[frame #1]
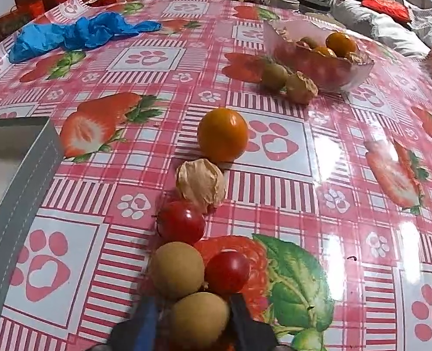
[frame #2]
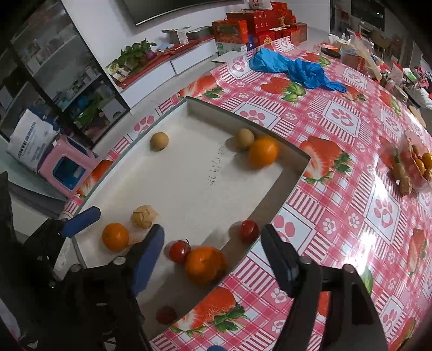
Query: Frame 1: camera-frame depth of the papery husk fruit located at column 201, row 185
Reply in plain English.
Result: The estimated depth of the papery husk fruit located at column 201, row 185 from the camera is 5.7 in.
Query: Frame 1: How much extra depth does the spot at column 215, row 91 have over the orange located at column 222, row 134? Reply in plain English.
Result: From the viewpoint, the spot at column 215, row 91 is farther than the orange located at column 222, row 134 by approximately 3.1 in.
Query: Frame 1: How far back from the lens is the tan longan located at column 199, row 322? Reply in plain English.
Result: The tan longan located at column 199, row 322 sits 3.7 in from the camera.
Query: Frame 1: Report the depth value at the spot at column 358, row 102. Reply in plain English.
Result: From where the picture was taken, the spot at column 358, row 102 is about 10.4 in away.
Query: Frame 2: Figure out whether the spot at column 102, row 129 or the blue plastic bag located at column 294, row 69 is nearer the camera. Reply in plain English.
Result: Weighing the blue plastic bag located at column 294, row 69 against the spot at column 102, row 129 for camera distance, the nearer is the blue plastic bag located at column 294, row 69.
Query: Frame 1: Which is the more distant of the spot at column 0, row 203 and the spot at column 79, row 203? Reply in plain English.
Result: Of the spot at column 0, row 203 and the spot at column 79, row 203, the one sitting further away is the spot at column 79, row 203.
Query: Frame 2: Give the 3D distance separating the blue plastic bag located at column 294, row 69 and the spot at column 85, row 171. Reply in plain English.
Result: The blue plastic bag located at column 294, row 69 and the spot at column 85, row 171 are 51.5 in apart.
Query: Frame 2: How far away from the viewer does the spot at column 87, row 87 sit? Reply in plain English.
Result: Seen from the camera, the spot at column 87, row 87 lies at a depth of 34.1 in.
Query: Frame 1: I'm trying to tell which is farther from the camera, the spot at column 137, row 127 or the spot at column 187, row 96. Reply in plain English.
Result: When the spot at column 137, row 127 and the spot at column 187, row 96 are compared by camera distance, the farther is the spot at column 187, row 96.
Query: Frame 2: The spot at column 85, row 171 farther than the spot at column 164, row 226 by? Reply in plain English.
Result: How much farther the spot at column 85, row 171 is than the spot at column 164, row 226 from the camera: 29.7 in.
